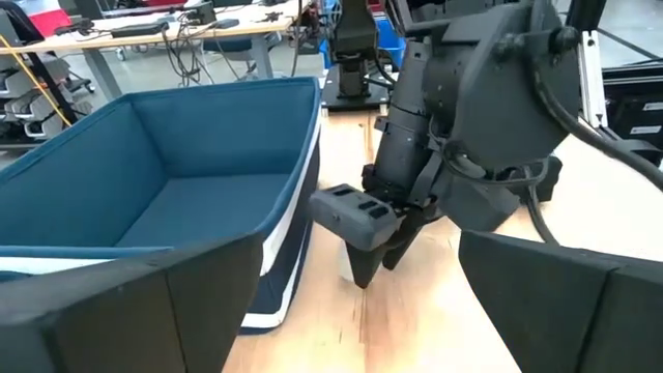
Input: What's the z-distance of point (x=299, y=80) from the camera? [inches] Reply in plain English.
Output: In this image, the depth of point (x=299, y=80) is roughly 16.5 inches.
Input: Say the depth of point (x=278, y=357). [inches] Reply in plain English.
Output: Along the camera's viewing axis, point (x=278, y=357) is 10.8 inches out.
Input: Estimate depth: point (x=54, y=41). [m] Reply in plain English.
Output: Relative to the camera, point (x=54, y=41) sits at a depth of 1.864 meters.
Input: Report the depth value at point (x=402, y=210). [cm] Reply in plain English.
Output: Point (x=402, y=210) appears at a camera distance of 26.6 centimeters.
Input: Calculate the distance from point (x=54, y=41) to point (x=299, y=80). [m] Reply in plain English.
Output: Measured in 3D, the distance from point (x=54, y=41) to point (x=299, y=80) is 2.214 meters.
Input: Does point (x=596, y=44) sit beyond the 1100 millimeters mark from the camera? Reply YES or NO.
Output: NO
